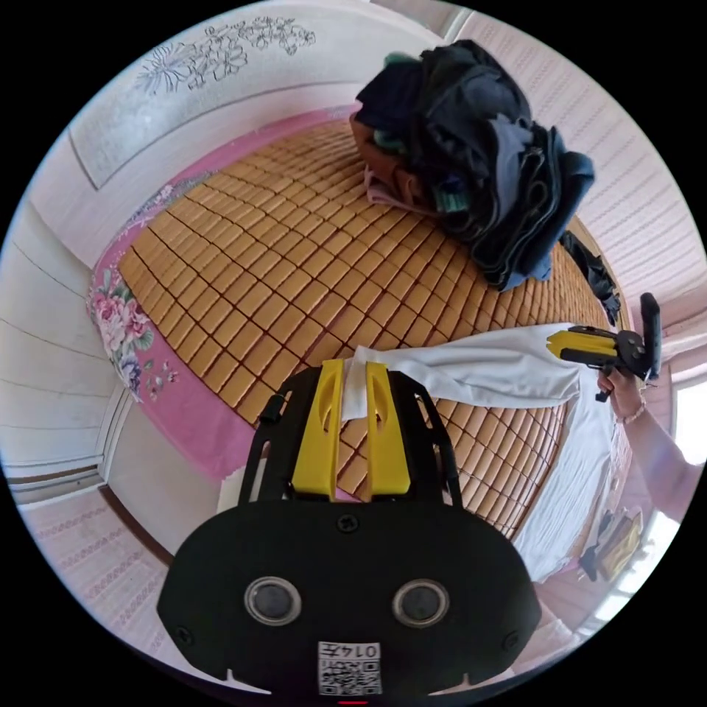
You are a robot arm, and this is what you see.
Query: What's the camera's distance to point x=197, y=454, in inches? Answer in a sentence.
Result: Along the camera's viewing axis, point x=197, y=454 is 7.5 inches out.
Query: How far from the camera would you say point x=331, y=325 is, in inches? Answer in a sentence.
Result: In this image, the depth of point x=331, y=325 is roughly 9.6 inches.
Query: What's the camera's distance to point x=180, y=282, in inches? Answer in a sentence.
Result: From the lens, point x=180, y=282 is about 8.5 inches away.
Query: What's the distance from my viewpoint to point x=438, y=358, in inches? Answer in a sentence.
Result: The camera depth at point x=438, y=358 is 9.8 inches.
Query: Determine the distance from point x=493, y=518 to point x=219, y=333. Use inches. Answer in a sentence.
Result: The segment joining point x=493, y=518 and point x=219, y=333 has a length of 19.3 inches.
